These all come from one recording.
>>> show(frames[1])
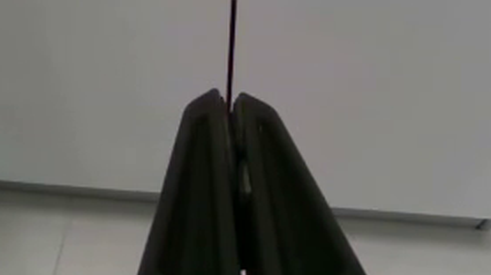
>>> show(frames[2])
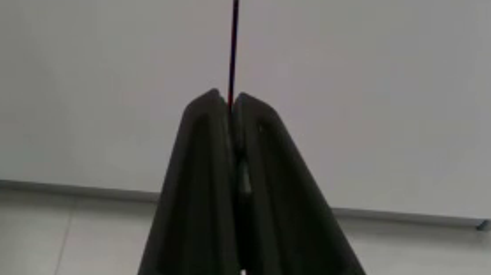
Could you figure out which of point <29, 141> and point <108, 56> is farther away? point <29, 141>
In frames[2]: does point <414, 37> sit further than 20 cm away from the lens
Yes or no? Yes
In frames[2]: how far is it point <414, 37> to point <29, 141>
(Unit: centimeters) 38.9
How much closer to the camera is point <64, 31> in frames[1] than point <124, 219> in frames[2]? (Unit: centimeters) 29.3
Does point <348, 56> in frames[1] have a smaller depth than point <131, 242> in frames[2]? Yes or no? Yes
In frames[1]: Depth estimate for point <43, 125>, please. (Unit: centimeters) 56.3
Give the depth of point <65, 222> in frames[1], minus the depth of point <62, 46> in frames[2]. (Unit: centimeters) 26.6
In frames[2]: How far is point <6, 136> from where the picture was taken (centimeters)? 58.8
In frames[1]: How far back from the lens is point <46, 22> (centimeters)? 45.3
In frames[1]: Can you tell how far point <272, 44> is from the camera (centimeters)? 45.8
